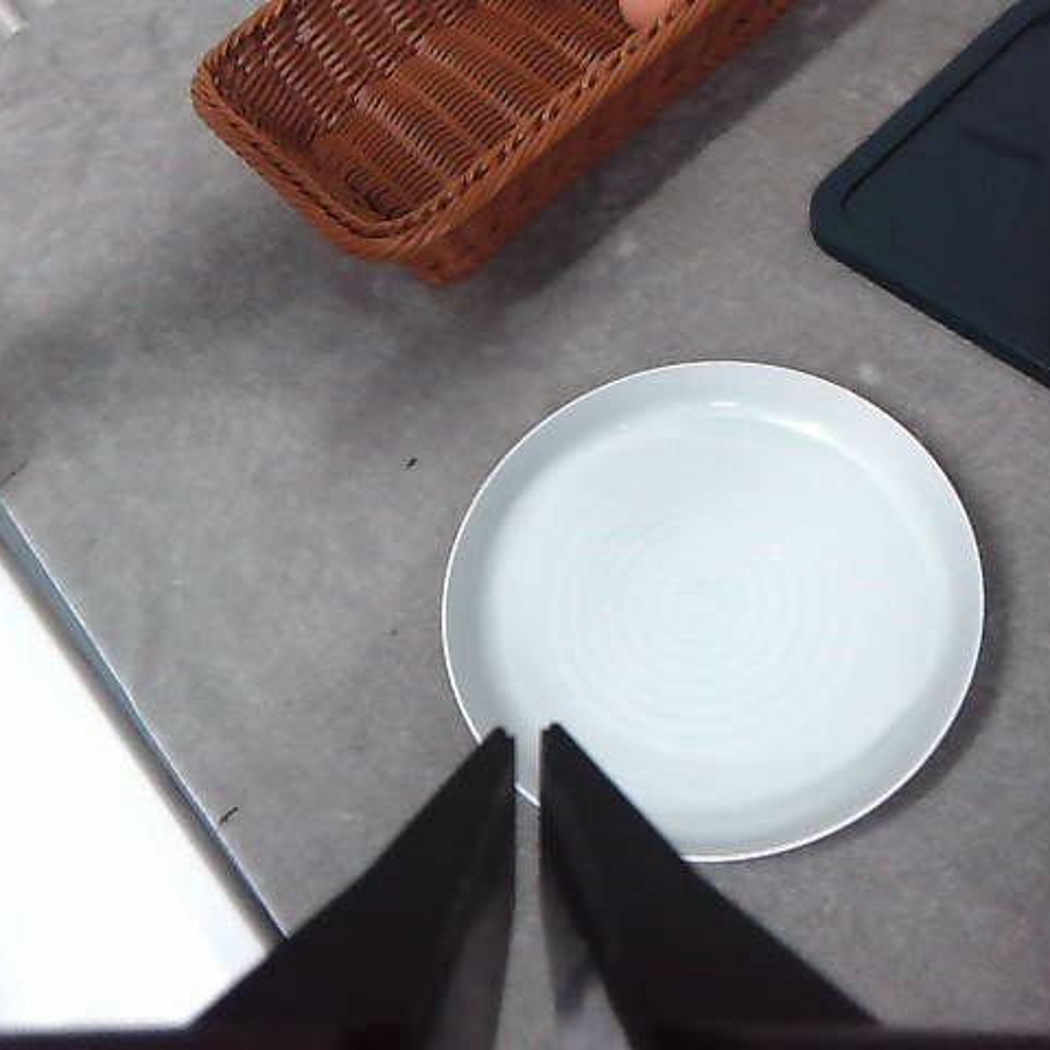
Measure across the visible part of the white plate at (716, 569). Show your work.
Actual span ≈ 18.5 cm
Edge pixels: (468, 512), (962, 695)
Span in pixels = √((962 − 468)² + (695 − 512)²) = 527 px
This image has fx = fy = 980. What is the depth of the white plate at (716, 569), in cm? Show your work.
Depth = focal length × actual span / span in pixels = 980 × 18.5 / 527 = 34.4 cm
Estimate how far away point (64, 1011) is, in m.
0.359
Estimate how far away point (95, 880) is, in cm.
37.9
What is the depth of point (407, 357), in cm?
45.0
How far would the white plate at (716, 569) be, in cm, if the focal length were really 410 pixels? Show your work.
Depth = focal length × actual span / span in pixels = 410 × 18.5 / 527 = 14.4 cm
